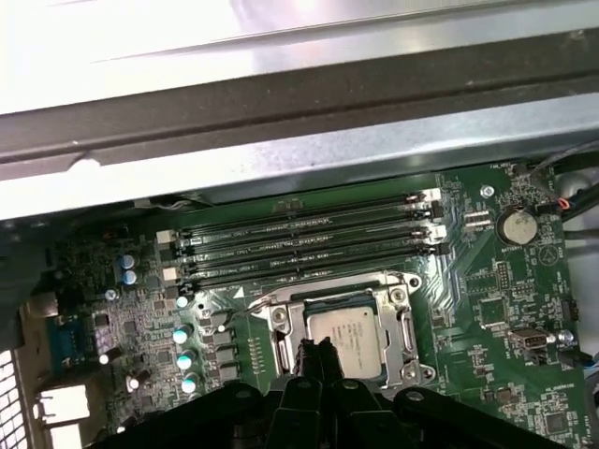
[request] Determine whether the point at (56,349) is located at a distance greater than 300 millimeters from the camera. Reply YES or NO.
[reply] NO.
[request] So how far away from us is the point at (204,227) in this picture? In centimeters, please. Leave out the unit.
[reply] 21.3
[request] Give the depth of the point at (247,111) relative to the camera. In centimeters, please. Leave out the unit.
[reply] 6.6
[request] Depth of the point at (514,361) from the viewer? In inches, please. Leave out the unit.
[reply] 8.8
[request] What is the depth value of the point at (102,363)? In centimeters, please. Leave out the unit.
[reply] 21.0
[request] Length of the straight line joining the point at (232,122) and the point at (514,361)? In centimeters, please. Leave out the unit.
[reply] 23.3
